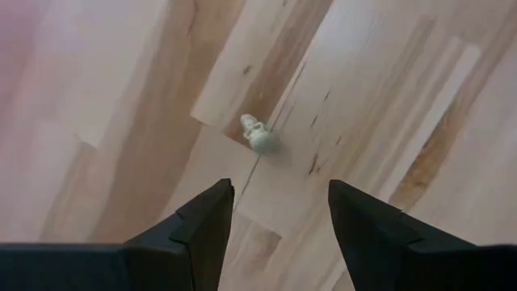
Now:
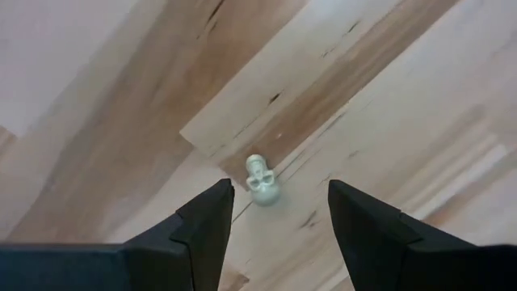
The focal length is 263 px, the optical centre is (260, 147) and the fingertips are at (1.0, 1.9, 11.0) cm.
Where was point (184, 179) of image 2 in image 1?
[202, 150]
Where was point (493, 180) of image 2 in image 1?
[485, 81]
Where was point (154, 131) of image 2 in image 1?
[174, 119]
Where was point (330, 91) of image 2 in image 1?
[287, 52]
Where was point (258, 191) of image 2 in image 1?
[251, 137]
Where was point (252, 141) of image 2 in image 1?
[241, 105]
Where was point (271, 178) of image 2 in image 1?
[260, 126]
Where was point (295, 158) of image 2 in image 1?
[279, 110]
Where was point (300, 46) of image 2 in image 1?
[253, 29]
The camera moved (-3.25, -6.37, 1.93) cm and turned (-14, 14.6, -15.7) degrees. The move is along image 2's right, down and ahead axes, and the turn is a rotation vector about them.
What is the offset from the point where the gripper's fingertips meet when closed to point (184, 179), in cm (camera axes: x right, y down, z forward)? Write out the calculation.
Match in image 1: (202, 150)
Lens distortion: small
Corrected for the turn = (202, 150) rotated by (14, -14.6, 15.7) degrees = (134, 54)
Shift in y = 54 - 179 = -125 px
Pixels from centre = 54 - 147 = -93 px
Depth = (focal length × move down - pixels from centre × move ahead) / shift = (263 × (-6.37) - (-93) × 1.93) / (-125) = (-1675.31 - (-179.49)) / (-125) = -1495.82 / (-125) = 12.0 cm
Right of the camera = (x - centre x) × depth / focal length = (184 - 260) × 12.0 / 263 = -3.5 cm
Down from the camera = (y - centre y) × depth / focal length = (179 - 147) × 12.0 / 263 = 1.5 cm
Offset = (right, down, depth) - fingertips = (-3.5, 1.5, 12.0) - (1.0, 1.9, 11.0) = (-4.5, -0.4, 1.0) cm
If I closed now, would that point be between the fingertips? maybe
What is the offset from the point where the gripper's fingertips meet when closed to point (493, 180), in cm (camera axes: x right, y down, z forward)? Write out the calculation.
Match in image 1: (485, 81)
Lens distortion: small
Corrected for the turn = (485, 81) rotated by (14, -14.6, 15.7) degrees = (413, 76)
Shift in y = 76 - 180 = -104 px
Pixels from centre = 76 - 147 = -71 px
Depth = (focal length × move down - pixels from centre × move ahead) / shift = (263 × (-6.37) - (-71) × 1.93) / (-104) = (-1675.31 - (-137.03)) / (-104) = -1538.28 / (-104) = 14.8 cm
Right of the camera ≈ 13.4 cm
Down from the camera ≈ 1.9 cm
Offset = (right, down, depth) - fingertips = (13.4, 1.9, 14.8) - (1.0, 1.9, 11.0) = (12.4, 0.0, 3.8) cm
If I closed now, would that point be between the fingertips? no
